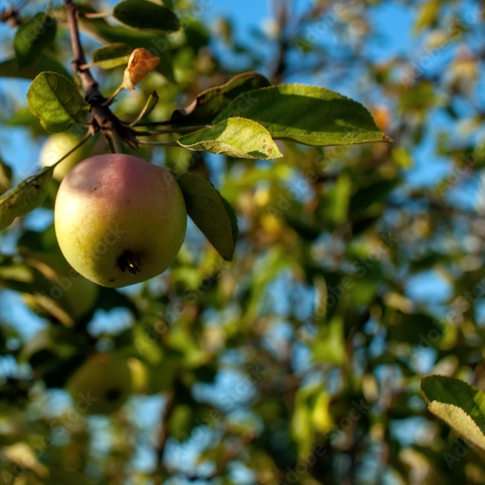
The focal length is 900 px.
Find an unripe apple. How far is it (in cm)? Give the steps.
Position in the image: (118, 219)
Edges: (72, 168), (166, 267)
Span in the image = sqrt((166 - 72)^2 + (267 - 168)^2) = 137 px
Actual span: about 5.3 cm
Distance = focal length * actual span / span in the image = 900 * 5.3 / 137 = 34.8 cm
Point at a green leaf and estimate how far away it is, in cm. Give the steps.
Position in the image: (306, 116)
Edges: (230, 103), (390, 139)
Span in the image = sqrt((390 - 230)^2 + (139 - 103)^2) = 164 px
Actual span: about 6.4 cm
Distance = focal length * actual span / span in the image = 900 * 6.4 / 164 = 35.1 cm
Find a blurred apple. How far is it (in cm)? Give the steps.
Position in the image: (101, 384)
Edges: (76, 404), (127, 362)
Span in the image = sqrt((127 - 76)^2 + (404 - 362)^2) = 66 px
Actual span: about 4.6 cm
Distance = focal length * actual span / span in the image = 900 * 4.6 / 66 = 62.7 cm
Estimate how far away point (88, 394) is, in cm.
65.3
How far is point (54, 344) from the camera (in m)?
0.61
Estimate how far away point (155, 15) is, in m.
0.40
